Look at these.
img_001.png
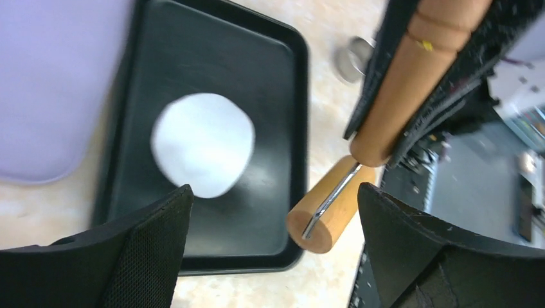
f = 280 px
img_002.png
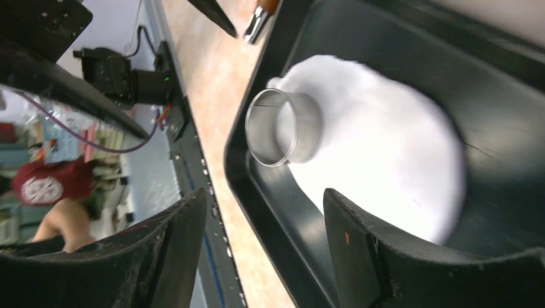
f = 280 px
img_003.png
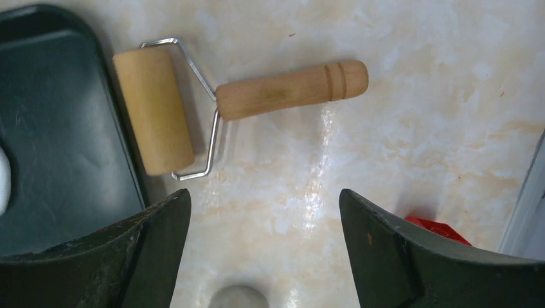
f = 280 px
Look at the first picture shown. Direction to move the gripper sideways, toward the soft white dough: left.
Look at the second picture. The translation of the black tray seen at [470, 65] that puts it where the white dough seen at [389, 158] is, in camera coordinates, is 33 millimetres left, 52 millimetres down and 31 millimetres forward.
